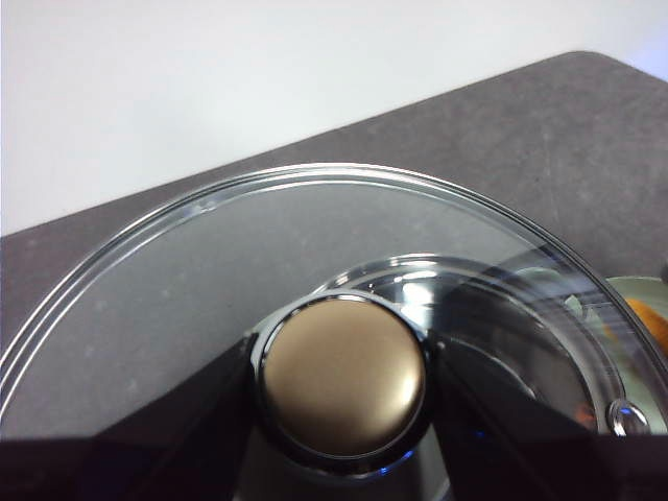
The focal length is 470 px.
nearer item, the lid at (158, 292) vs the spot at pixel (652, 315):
The lid at (158, 292).
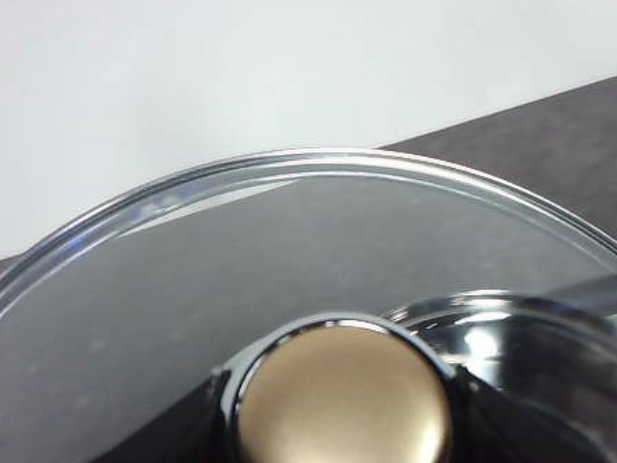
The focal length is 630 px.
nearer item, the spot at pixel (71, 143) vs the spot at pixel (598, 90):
The spot at pixel (71, 143).
